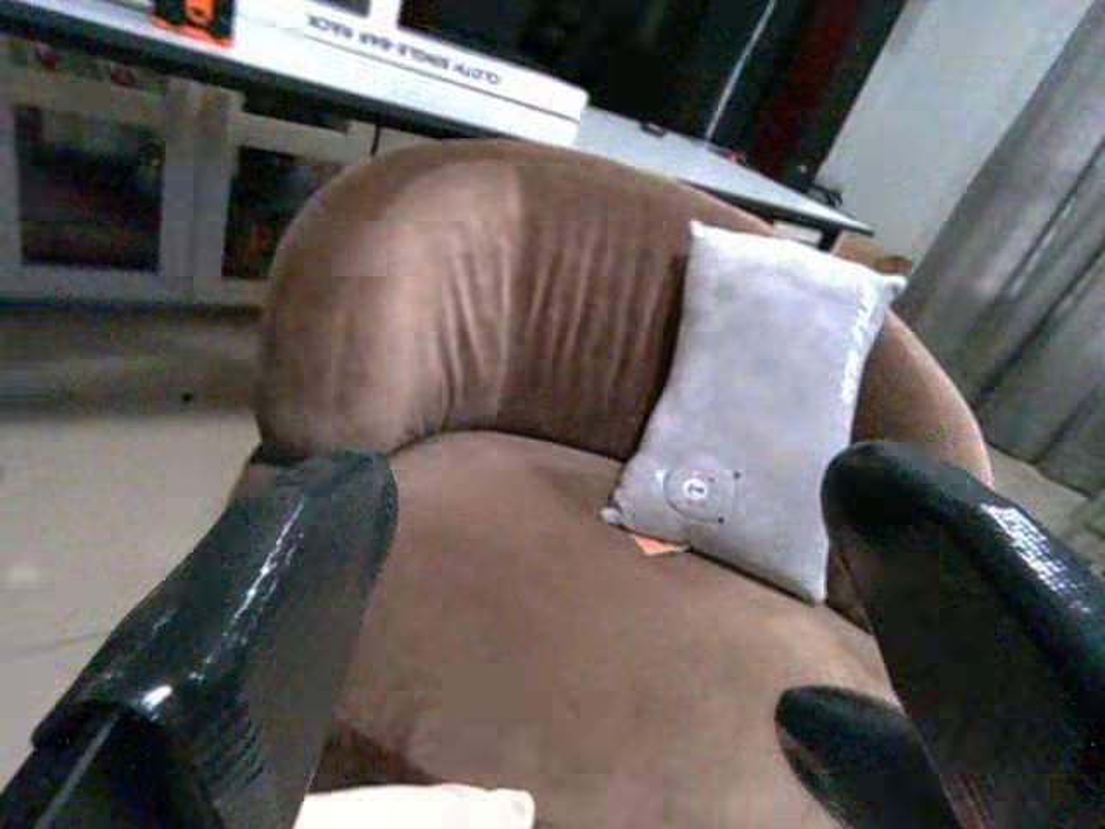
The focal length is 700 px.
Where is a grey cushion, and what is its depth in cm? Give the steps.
Position in the image: (751, 417)
Opposite edges: (714, 556), (808, 247)
Size in pixels = √((808 - 714)² + (556 - 247)²) = 323 px
Physical size ≈ 40.1 cm
Depth = focal length · physical size / size in pixels = 700 · 40.1 / 323 = 86.9 cm
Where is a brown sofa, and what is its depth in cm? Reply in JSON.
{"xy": [434, 327], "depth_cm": 82.7}
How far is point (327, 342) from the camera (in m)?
0.704
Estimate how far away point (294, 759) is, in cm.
7.1
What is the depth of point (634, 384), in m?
0.973
